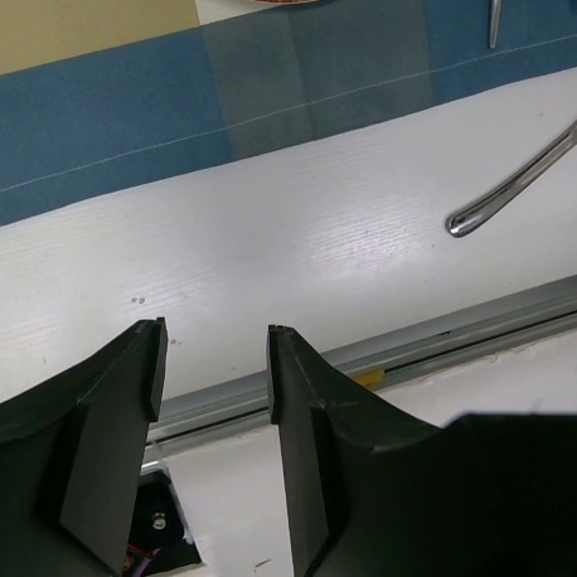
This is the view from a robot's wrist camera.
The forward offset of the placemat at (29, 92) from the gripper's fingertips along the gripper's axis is 18 centimetres.
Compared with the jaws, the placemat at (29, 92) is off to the left.
